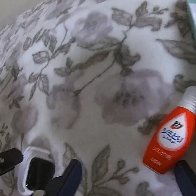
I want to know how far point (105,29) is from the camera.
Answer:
20.1 cm.
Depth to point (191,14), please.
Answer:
11.9 cm.
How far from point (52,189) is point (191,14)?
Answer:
17.7 cm.
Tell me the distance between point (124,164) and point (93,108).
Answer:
6.2 cm.
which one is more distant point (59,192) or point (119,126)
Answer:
Point (119,126).
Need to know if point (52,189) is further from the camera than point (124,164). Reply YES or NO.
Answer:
NO.
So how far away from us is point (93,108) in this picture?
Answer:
16.2 cm.
